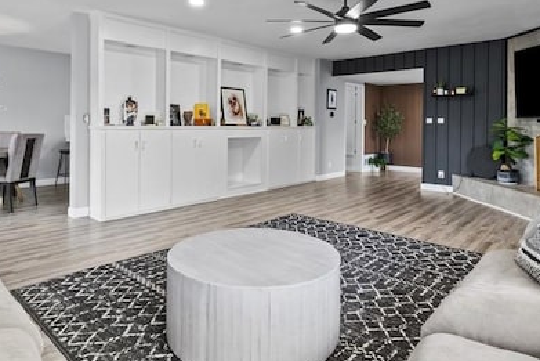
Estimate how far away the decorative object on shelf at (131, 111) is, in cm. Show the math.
Edge pixels: (130, 96), (130, 126)
Real size ≈ 38.6 cm
Size in the image = 126 - 96 = 30 px
Focal length ≈ 400 px
Depth = focal length * real size / size in the image = 400 * 38.6 / 30 = 514.7 cm
